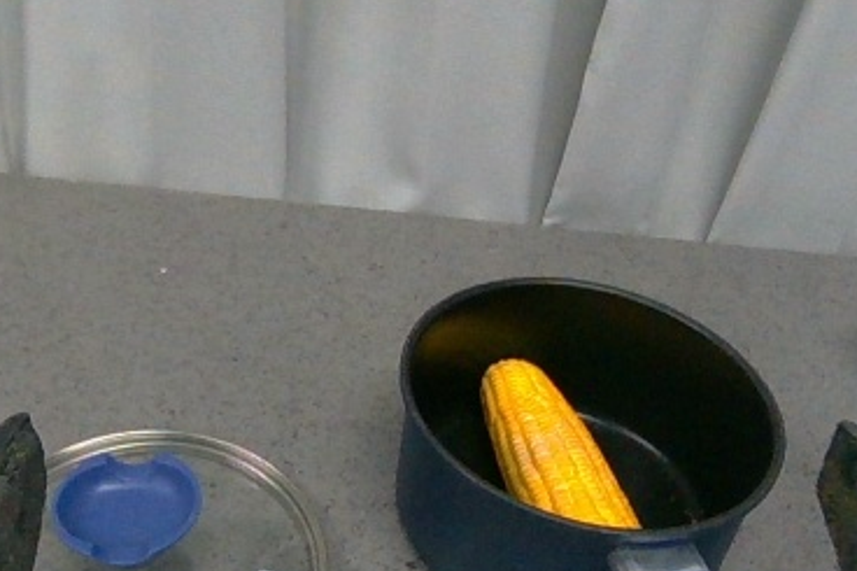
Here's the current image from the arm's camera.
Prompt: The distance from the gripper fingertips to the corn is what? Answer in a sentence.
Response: I'd put it at 332 millimeters.

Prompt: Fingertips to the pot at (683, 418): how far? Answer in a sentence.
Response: That's about 414 millimeters.

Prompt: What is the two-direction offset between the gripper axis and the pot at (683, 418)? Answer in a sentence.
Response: The gripper should go 167 millimeters to the right and 233 millimeters down.

